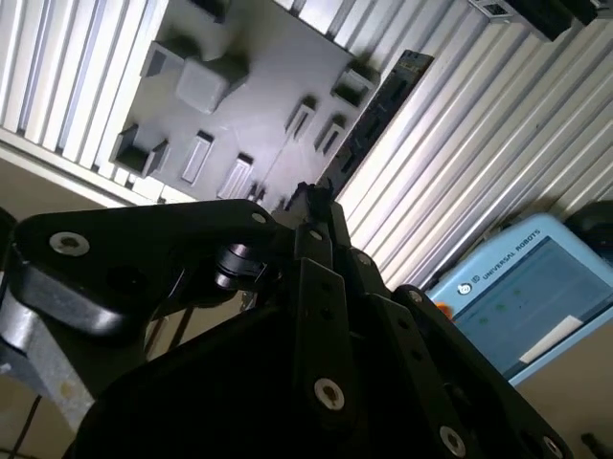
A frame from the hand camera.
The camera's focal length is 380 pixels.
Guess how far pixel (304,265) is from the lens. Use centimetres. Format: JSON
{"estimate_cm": 9.4}
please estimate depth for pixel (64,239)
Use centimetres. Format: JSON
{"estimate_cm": 7.1}
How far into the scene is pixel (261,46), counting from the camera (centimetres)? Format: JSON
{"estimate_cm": 36.1}
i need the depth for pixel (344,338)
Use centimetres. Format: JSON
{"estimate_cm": 7.8}
